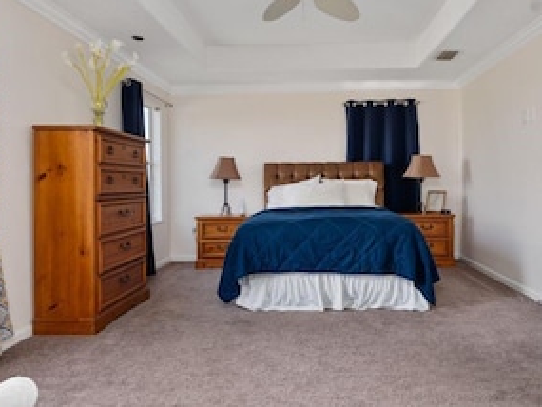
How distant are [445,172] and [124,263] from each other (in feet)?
13.1

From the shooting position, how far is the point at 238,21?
4.53 metres

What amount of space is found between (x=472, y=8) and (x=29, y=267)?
11.7ft

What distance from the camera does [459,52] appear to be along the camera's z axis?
4501mm

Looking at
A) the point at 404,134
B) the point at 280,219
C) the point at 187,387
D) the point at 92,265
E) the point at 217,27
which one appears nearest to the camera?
the point at 187,387

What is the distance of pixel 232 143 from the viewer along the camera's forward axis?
20.0 feet

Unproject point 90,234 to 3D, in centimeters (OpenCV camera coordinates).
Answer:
(-118, 20, 334)

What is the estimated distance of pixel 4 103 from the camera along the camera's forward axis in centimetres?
312

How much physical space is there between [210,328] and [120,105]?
2552mm

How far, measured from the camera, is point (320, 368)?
2.58 metres

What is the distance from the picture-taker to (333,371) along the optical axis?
252cm

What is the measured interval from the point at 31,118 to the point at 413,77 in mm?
4014

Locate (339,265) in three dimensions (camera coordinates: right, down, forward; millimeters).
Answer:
(550, 473, 3681)

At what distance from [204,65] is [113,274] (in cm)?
268

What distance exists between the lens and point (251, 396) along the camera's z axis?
2268 mm

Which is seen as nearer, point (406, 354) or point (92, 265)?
point (406, 354)

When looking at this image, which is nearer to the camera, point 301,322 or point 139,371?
point 139,371

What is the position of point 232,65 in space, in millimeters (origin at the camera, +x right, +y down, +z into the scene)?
(-395, -1564, 5448)

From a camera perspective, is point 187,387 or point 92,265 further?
point 92,265

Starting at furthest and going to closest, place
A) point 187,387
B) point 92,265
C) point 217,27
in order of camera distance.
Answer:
point 217,27 > point 92,265 > point 187,387

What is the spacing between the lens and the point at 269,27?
4.68m

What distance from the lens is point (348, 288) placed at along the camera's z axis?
149 inches

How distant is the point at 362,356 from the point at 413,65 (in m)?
3.49
